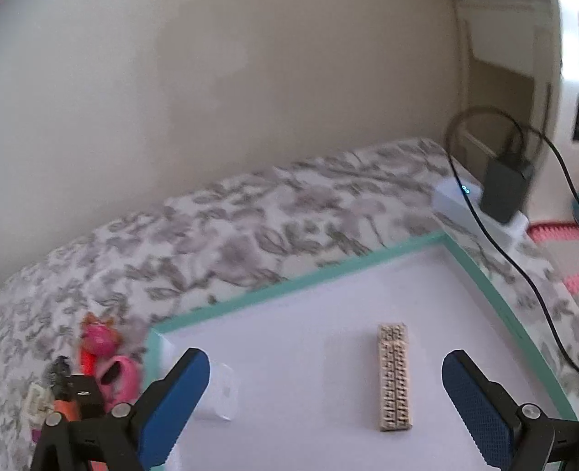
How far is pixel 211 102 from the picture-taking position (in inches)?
17.14

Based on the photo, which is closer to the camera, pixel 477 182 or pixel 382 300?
pixel 382 300

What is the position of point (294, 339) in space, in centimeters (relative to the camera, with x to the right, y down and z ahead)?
(0.3, 8.4, 21.9)

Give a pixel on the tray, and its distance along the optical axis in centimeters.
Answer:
(300, 285), 23.4 centimeters

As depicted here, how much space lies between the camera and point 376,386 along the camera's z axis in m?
0.172

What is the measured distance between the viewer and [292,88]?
0.432 metres

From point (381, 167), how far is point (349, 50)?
0.702 ft

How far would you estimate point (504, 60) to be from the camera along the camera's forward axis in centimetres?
26.5

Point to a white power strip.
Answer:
(460, 200)

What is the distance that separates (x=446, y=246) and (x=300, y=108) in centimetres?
34.5

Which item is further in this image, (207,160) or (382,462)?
(207,160)

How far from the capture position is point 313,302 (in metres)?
0.241

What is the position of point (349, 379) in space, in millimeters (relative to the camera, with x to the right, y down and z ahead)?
(42, 104, 181)

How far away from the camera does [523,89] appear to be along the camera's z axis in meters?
0.263

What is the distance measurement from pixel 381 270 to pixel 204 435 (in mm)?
206

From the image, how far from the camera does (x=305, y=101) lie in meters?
0.446

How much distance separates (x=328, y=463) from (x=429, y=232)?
0.798 ft

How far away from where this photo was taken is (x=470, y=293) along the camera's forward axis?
20.4 cm

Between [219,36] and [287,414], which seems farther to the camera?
[219,36]
